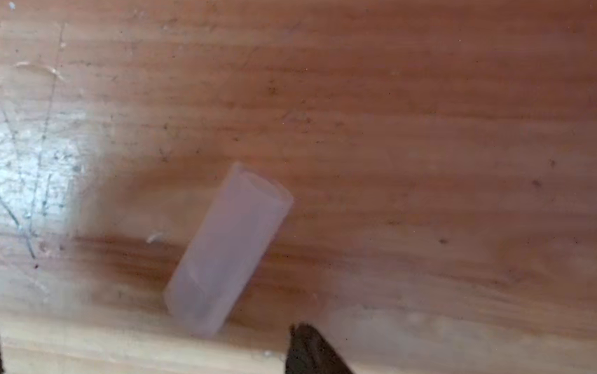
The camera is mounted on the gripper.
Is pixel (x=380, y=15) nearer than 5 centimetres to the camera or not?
nope
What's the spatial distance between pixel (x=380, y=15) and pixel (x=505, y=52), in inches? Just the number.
1.1
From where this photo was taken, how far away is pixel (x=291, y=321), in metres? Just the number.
0.132
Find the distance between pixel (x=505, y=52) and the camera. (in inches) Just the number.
4.6
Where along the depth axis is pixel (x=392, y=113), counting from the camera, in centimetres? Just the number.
11.7
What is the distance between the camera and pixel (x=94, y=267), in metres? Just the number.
0.119
